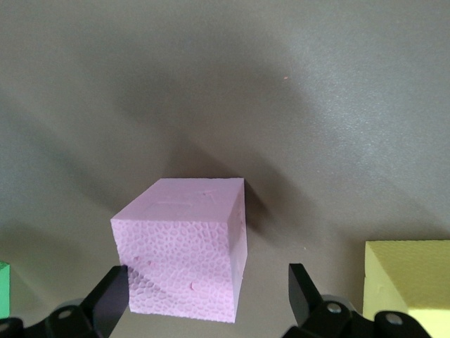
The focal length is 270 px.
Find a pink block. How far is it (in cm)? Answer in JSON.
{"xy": [180, 235], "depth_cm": 13.1}
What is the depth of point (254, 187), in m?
0.182
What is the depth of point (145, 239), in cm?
13.5
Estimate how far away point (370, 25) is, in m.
0.144
